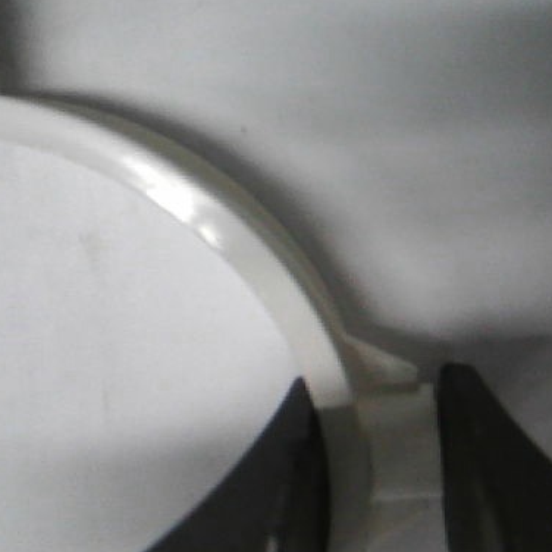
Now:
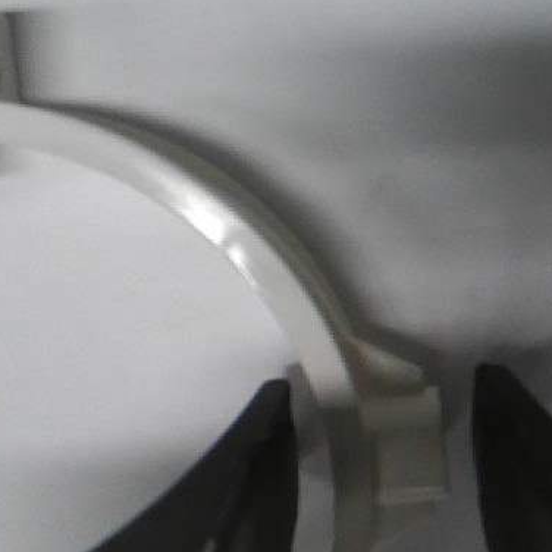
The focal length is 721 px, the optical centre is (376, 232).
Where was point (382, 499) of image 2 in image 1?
moved
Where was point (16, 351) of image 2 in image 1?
out of view
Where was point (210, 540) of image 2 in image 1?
on the gripper
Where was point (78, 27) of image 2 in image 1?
out of view
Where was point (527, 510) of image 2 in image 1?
on the gripper
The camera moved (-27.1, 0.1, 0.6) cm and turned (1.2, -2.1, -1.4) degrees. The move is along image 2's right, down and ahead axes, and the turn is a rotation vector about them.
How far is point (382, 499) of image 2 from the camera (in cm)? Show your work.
Same point in image 1: it moved, so can't triangulate
Depth ≈ 11.1 cm
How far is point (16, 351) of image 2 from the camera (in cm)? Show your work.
Same point in image 1: out of view, so can't triangulate
Depth ≈ 12.9 cm
